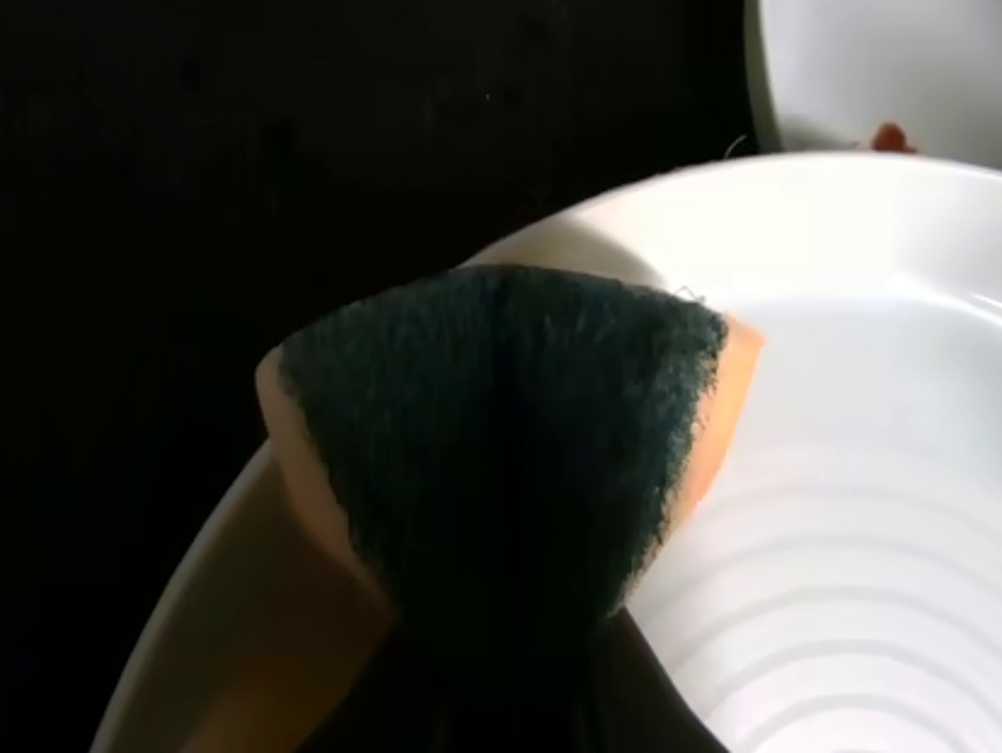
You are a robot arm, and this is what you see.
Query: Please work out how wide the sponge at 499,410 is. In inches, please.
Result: 1.6
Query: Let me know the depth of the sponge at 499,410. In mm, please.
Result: 78
